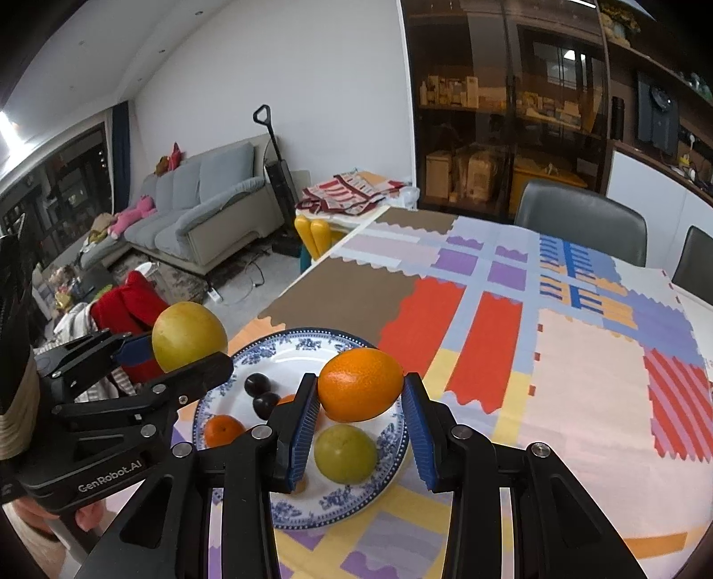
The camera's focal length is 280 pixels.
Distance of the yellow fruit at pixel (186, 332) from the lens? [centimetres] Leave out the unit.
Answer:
12.9
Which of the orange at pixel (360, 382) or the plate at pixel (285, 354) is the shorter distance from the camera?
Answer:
orange
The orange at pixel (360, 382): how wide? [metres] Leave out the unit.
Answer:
0.035
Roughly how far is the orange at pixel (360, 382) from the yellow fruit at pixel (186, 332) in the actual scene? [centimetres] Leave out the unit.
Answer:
10.0
